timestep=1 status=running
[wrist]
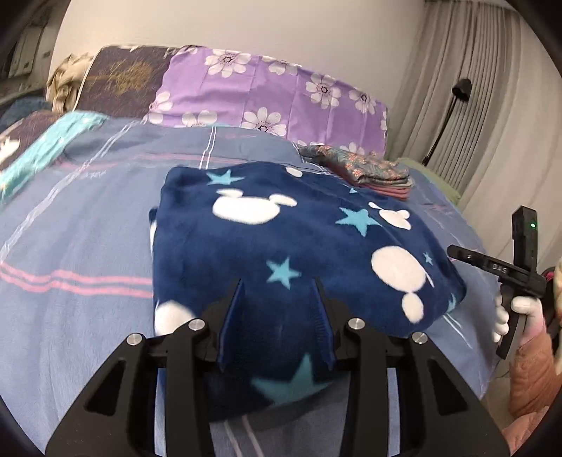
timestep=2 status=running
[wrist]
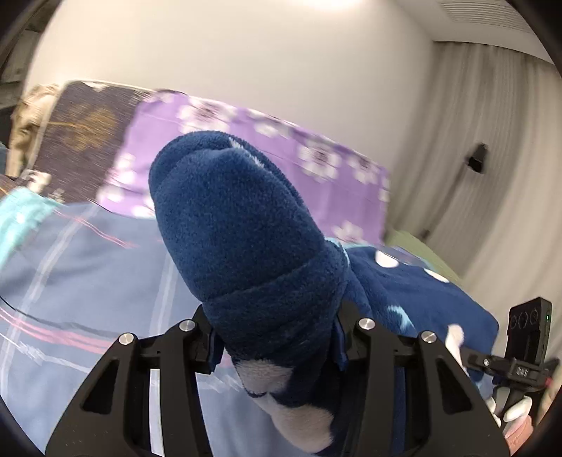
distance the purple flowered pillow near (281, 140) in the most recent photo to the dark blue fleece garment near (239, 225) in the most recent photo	98.1 centimeters
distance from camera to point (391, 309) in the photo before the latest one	15.0 centimeters
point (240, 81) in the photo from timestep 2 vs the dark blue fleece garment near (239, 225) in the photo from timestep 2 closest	the dark blue fleece garment near (239, 225) in the photo from timestep 2
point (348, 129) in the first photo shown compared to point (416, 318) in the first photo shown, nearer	point (416, 318) in the first photo shown
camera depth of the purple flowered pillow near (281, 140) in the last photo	95.5 centimeters
